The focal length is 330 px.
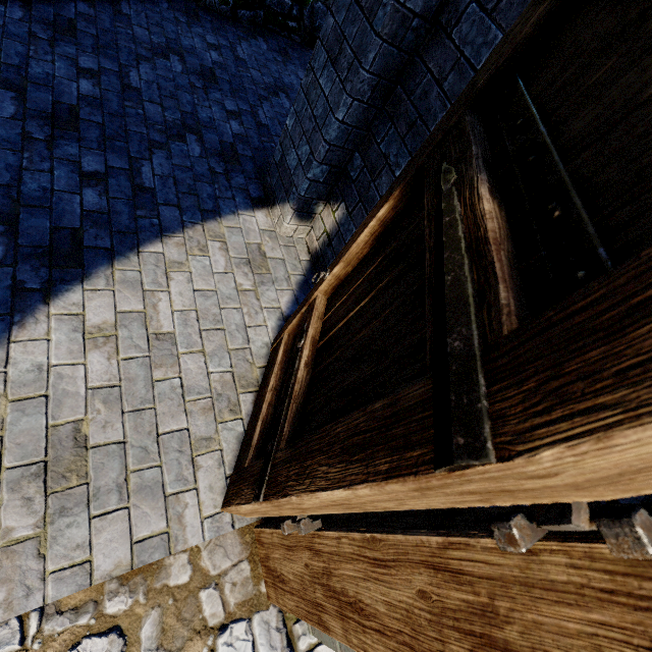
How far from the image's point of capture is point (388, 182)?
2492mm

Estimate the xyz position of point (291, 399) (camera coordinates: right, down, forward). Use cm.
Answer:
(-17, 38, 166)

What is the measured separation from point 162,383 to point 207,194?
2029 millimetres

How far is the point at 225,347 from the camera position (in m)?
2.64

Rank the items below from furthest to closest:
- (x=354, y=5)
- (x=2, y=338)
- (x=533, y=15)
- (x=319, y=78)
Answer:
(x=319, y=78) → (x=354, y=5) → (x=2, y=338) → (x=533, y=15)

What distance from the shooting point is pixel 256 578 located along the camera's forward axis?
204 cm

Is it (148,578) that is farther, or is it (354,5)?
(354,5)

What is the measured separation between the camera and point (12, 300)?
213 cm

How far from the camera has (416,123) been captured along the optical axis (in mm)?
2238

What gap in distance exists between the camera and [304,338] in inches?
75.6

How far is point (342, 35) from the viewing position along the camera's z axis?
238cm

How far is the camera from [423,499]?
2.44ft

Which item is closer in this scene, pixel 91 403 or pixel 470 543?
pixel 470 543

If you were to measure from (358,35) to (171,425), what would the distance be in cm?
295

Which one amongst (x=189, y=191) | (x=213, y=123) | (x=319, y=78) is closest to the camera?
(x=319, y=78)

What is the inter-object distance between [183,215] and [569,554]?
338 cm

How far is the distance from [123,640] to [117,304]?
1.99m

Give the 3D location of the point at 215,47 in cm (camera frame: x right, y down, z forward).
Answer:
(-160, -403, 471)

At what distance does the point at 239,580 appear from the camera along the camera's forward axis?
6.57ft

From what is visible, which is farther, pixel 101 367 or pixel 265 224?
pixel 265 224

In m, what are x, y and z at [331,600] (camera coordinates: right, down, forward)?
(0.02, 1.13, 1.35)

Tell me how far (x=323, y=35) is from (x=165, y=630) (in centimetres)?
411

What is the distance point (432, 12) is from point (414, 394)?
2521 mm
